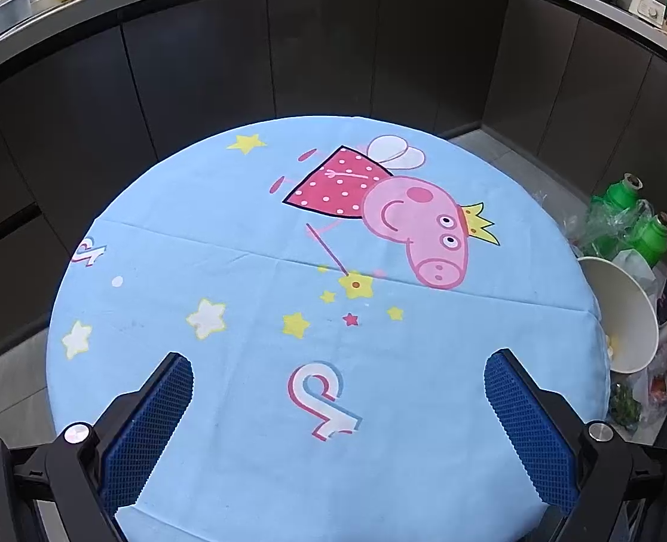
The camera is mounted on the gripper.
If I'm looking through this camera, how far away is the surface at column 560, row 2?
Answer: roughly 0.861 meters
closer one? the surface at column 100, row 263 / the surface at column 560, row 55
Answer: the surface at column 100, row 263
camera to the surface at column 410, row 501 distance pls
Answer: roughly 0.210 meters
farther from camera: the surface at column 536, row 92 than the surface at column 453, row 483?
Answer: yep
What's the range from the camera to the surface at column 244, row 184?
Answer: roughly 0.408 meters
